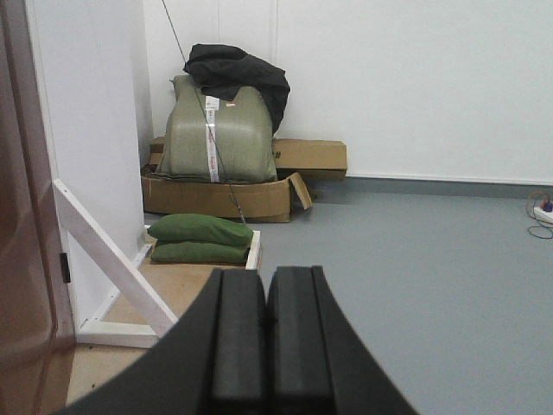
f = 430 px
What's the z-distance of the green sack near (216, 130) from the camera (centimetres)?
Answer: The depth is 226.3 cm.
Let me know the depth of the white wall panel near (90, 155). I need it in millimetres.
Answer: Close to 1463 mm.
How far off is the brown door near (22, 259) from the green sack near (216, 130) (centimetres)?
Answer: About 145.2 cm, straight-line.
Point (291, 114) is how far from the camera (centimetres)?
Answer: Roughly 273.8 cm.
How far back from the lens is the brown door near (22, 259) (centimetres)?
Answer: Approximately 90.9 cm.
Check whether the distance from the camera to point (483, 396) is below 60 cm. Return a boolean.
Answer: False
